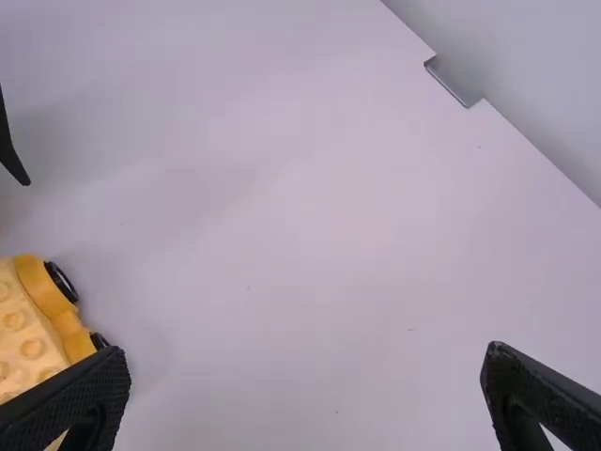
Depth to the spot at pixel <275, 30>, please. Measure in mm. That's 336 mm.
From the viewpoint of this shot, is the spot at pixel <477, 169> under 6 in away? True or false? False.
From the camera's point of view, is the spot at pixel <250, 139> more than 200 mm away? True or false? True.
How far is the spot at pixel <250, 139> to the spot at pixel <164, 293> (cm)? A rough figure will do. Around 13 cm, point to point.
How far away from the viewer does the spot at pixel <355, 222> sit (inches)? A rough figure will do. I'd say 11 in.
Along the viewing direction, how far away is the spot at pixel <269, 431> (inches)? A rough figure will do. Depth: 8 in.
